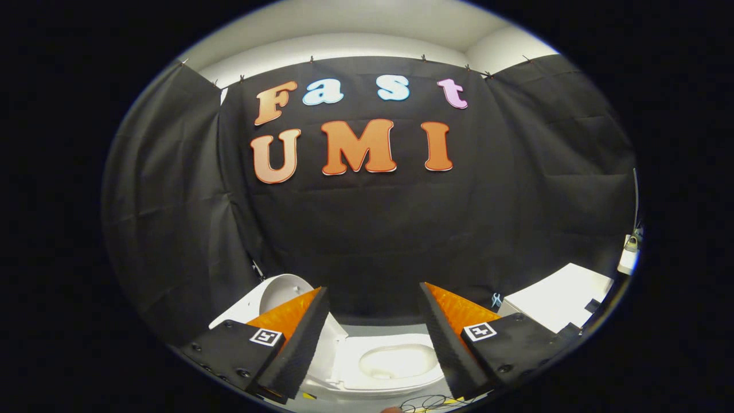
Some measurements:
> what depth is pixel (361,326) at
1141 mm.
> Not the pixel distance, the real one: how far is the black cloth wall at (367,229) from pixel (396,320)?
813 mm.
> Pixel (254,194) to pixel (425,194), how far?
1012 mm.
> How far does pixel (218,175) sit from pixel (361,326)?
1515 mm.
